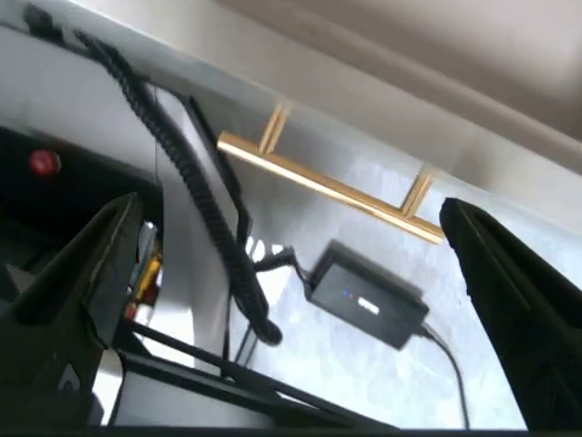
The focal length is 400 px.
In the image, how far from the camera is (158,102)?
40.9 cm

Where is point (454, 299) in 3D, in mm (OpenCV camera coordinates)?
(301, 150, 754)

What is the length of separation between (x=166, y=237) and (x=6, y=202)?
0.189 m

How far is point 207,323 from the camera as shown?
0.491 metres

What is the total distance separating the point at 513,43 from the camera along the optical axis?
0.284m

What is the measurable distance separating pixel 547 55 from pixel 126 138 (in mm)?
377

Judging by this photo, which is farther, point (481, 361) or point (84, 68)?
point (481, 361)

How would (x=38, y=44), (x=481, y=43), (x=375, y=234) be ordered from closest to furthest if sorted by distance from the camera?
(x=481, y=43) → (x=38, y=44) → (x=375, y=234)

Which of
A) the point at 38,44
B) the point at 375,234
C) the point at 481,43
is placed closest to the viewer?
the point at 481,43

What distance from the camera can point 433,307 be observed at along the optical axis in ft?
2.488

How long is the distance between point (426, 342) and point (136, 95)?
67.5 cm

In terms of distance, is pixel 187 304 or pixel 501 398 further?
pixel 501 398

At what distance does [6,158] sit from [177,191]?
0.192 metres

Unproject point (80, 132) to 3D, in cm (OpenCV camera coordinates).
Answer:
(-22.5, -9.2, 40.9)

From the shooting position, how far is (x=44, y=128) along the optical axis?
40.6 cm

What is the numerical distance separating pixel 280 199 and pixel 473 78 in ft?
1.453

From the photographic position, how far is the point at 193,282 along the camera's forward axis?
0.463 m

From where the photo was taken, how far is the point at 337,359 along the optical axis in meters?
0.790

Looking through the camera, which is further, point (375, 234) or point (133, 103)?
point (375, 234)

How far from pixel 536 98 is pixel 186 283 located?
0.381m

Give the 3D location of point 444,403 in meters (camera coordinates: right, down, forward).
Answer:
(0.312, 0.378, 0.826)

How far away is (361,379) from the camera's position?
31.75 inches

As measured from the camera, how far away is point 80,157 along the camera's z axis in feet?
1.370
